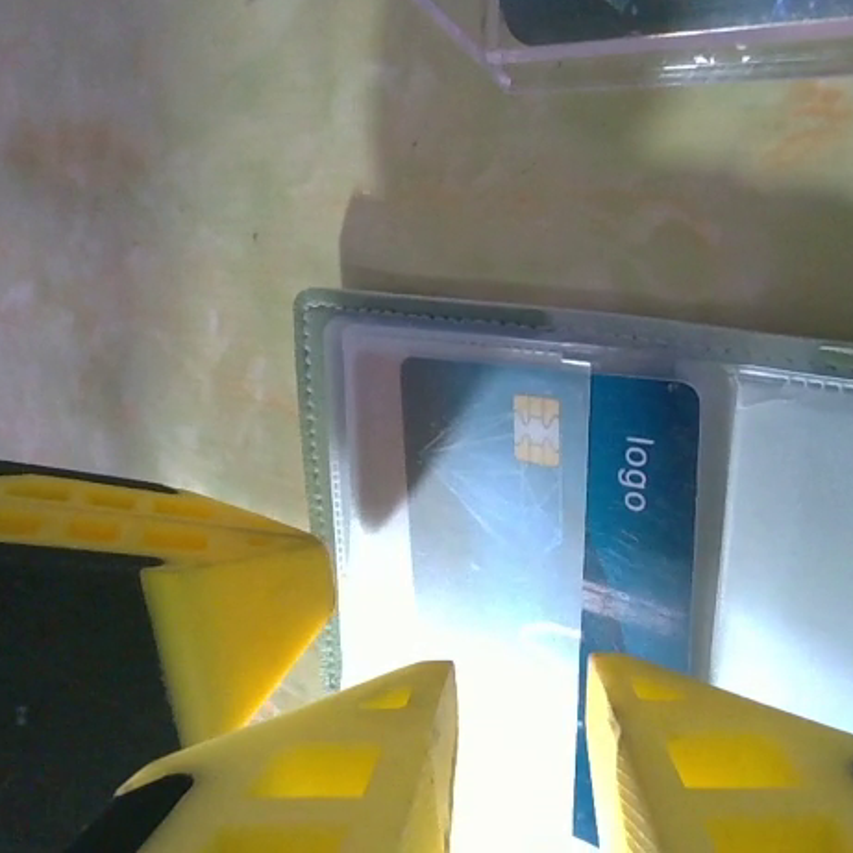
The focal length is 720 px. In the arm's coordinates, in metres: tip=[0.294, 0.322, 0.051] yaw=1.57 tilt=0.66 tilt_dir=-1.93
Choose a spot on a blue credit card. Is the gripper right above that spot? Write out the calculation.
Blue credit card: pixel (642, 502)
Where the gripper would land: (622, 607)
Error right in the image ≈ 0.004 m
Error up in the image ≈ 0.018 m
Image right, in the arm's axes = (cos(yaw), sin(yaw)) = (cos(1.57), sin(1.57)) = (0.001, 1.000)
Image up, in the arm's axes = (-sin(yaw), cos(yaw)) = (-1.000, 0.001)
Move = error right · image right + error up · image up = 0.004 · (0.001, 1.000) + 0.018 · (-1.000, 0.001) = (-0.018, 0.004) m
New position = tip + move = (0.294, 0.322) + (-0.018, 0.004) = (0.276, 0.326) m
Distance to move = √((-0.018)² + 0.004²) = 0.018 m
Lined up (within 0.02 m)? 0.018 < 0.02, so yes
